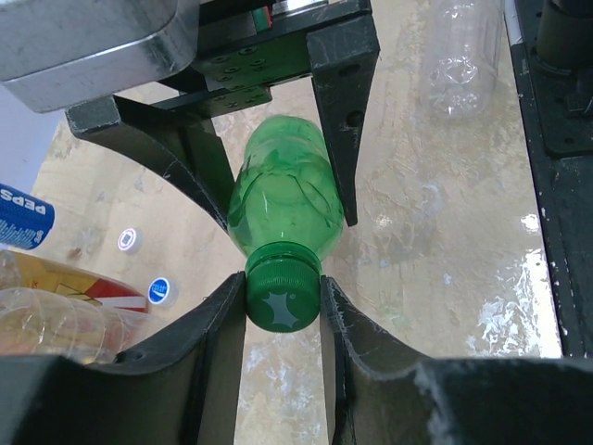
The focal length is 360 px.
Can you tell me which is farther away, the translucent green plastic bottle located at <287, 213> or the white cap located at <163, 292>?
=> It's the white cap.
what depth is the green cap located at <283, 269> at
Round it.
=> About 14 centimeters from the camera.
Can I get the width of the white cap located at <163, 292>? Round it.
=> My estimate is 3 centimeters.
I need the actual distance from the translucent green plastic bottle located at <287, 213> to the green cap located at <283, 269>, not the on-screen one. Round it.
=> I get 4 centimeters.
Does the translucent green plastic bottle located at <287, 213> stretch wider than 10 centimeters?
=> nope
